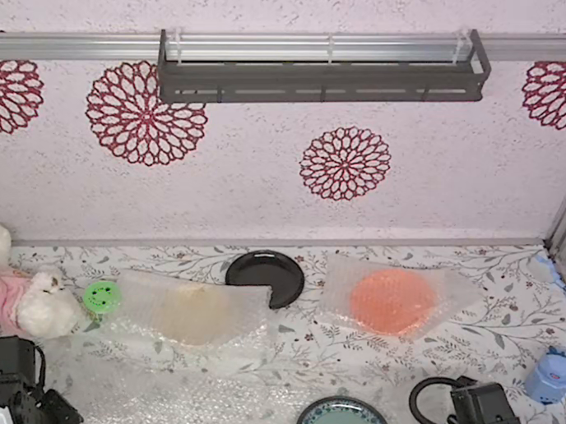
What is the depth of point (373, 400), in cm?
100.1
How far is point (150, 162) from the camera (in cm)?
113.2
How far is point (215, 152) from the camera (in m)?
1.116
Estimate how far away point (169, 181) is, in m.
1.163
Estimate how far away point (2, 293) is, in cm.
101.6
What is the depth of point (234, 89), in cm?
90.6
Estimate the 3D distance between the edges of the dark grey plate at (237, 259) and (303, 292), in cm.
14.1
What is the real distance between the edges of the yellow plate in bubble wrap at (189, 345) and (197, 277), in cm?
15.7
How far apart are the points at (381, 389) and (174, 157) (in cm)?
55.6
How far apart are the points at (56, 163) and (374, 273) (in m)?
0.626
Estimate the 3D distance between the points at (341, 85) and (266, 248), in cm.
41.1
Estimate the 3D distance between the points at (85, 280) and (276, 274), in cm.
36.8
